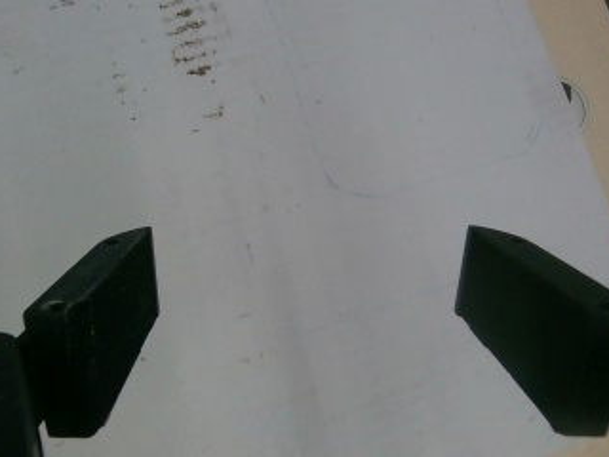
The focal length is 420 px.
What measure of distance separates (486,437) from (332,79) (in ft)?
0.859

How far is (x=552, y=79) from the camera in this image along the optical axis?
332mm

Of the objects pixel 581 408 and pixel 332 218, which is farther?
pixel 332 218

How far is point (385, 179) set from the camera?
292 millimetres

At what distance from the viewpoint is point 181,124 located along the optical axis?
27.0cm

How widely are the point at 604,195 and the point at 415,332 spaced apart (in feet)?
0.596

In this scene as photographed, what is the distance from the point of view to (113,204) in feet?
0.834

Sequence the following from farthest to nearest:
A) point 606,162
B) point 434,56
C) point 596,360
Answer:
point 606,162
point 434,56
point 596,360

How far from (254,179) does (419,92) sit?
13.9cm

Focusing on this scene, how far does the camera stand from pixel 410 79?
1.011ft

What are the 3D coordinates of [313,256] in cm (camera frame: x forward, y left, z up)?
(27.4, -0.5, -1.8)

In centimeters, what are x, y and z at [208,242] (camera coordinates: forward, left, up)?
(26.2, 6.2, -0.9)

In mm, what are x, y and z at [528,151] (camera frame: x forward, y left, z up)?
(318, -164, 57)

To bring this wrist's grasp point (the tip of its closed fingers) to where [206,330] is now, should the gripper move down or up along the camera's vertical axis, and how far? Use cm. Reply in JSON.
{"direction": "down", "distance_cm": 5.7}

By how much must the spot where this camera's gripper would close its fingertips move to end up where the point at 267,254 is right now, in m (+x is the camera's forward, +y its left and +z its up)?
(0.156, 0.024, -0.010)

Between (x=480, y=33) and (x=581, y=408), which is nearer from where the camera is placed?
(x=581, y=408)

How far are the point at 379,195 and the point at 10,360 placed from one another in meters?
0.254

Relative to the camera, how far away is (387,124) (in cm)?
29.9

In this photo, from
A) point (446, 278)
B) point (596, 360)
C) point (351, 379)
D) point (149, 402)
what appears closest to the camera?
point (596, 360)

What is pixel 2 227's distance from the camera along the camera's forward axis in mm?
239

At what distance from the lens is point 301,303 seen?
268 millimetres

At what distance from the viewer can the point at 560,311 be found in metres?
0.075

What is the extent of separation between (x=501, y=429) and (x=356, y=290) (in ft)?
0.431

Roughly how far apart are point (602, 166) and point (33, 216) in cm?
42.3

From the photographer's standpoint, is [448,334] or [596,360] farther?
[448,334]

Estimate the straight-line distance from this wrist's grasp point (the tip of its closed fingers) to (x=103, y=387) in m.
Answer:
0.059

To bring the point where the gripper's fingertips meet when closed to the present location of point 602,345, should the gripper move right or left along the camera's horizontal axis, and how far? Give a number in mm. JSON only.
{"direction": "right", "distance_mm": 48}
